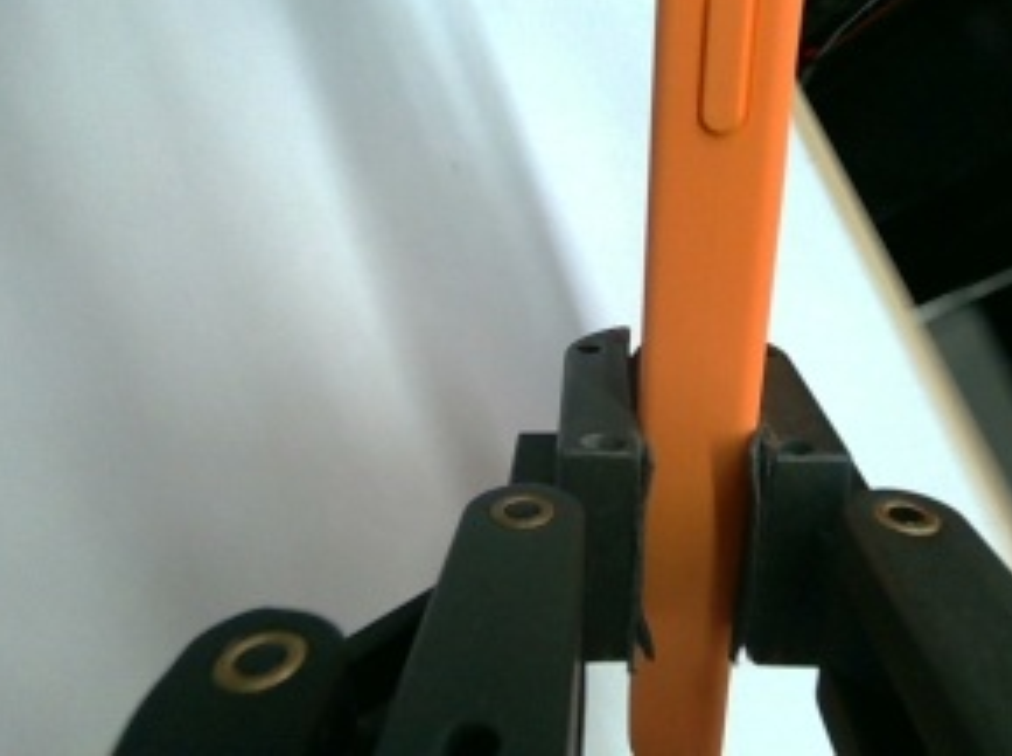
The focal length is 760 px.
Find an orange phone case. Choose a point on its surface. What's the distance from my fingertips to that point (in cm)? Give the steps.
Where the fingertips would meet: at (654, 380), depth ≈ 11.2 cm
Orange phone case: at (719, 267), depth ≈ 7.3 cm
Ahead = object depth − fingertip depth = 7.3 − 11.2 = -3.9 cm
Right of the fingertips ≈ 0.3 cm
Down from the fingertips ≈ -1.3 cm
Total distance = √(ahead² + right² + down²) = √((-3.9)² + 0.3² + (-1.3)²) = 4.1 cm
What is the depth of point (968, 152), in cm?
110.0
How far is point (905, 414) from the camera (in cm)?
37.1
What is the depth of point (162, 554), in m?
0.120
